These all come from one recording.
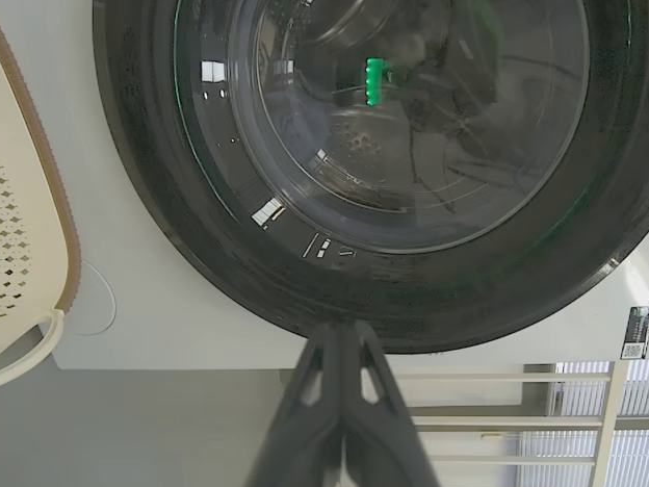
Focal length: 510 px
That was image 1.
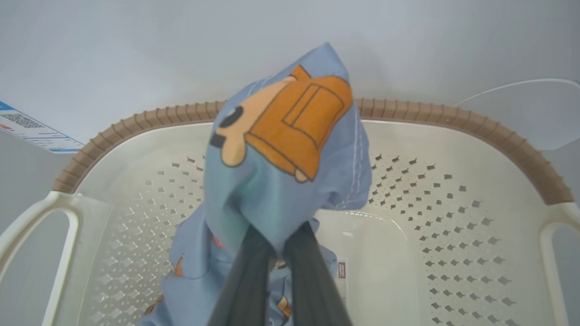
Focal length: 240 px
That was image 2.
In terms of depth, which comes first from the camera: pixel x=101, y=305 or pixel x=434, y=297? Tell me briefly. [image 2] Pixel x=101, y=305 is closest.
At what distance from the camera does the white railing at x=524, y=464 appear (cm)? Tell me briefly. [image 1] It's 159.9cm away.
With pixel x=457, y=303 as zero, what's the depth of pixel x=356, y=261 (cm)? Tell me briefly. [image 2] It's 4.8cm farther away.
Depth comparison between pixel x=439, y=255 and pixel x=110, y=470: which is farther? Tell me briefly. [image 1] Pixel x=110, y=470 is further.
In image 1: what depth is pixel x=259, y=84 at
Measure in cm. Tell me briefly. I'd say 43.8cm.
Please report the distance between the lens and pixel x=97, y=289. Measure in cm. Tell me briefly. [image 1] About 53.1cm.
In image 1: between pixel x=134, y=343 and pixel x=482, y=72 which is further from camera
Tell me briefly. It's pixel x=134, y=343.
